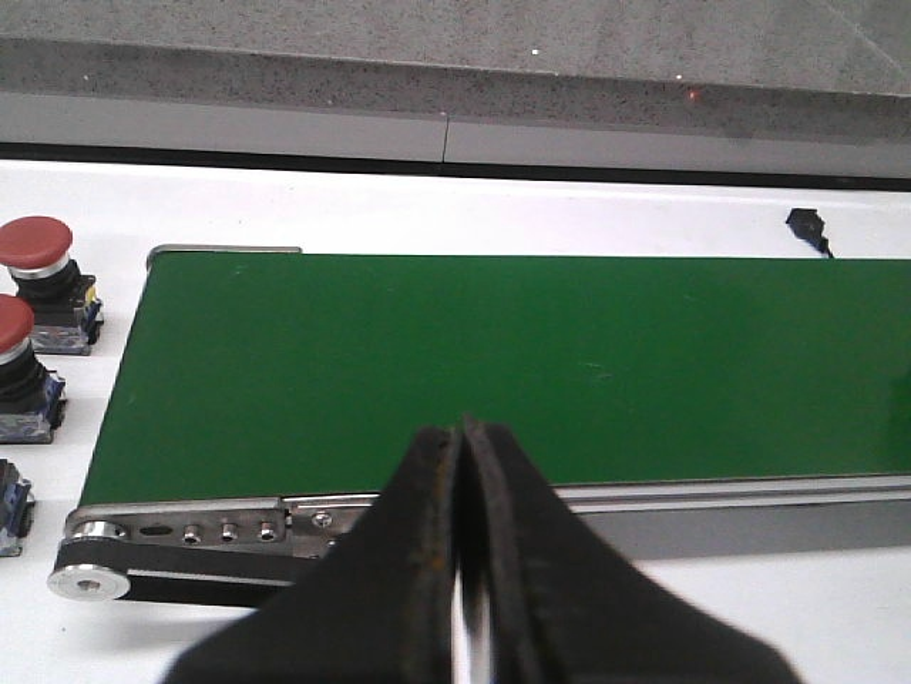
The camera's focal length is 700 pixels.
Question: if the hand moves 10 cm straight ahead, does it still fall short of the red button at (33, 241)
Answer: Yes.

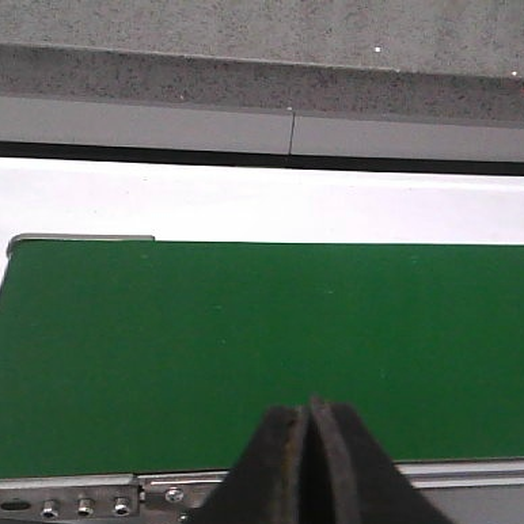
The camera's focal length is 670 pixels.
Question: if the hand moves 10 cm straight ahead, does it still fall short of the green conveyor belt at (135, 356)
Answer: Yes.

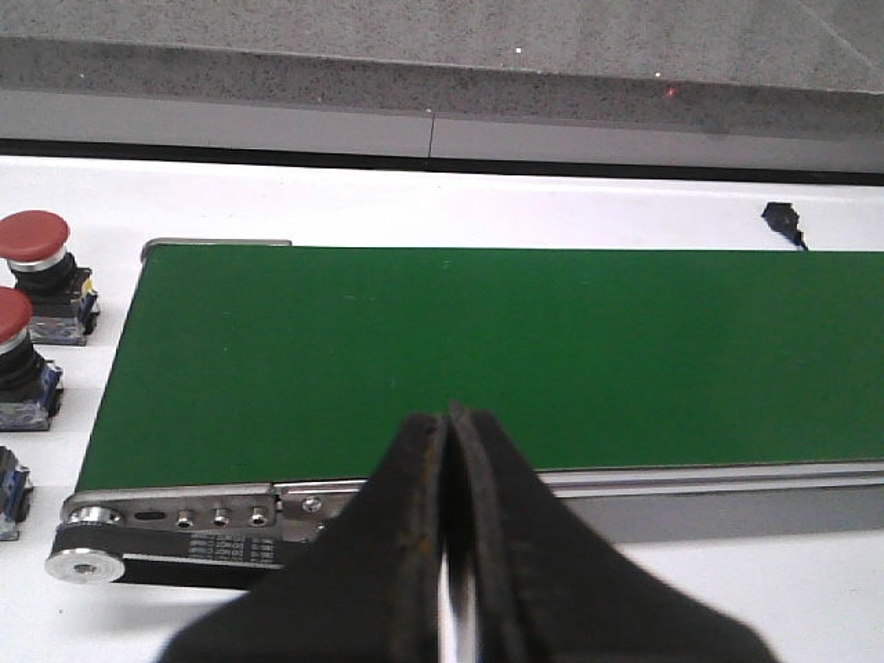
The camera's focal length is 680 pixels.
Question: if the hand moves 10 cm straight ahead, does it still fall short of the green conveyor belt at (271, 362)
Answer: Yes.

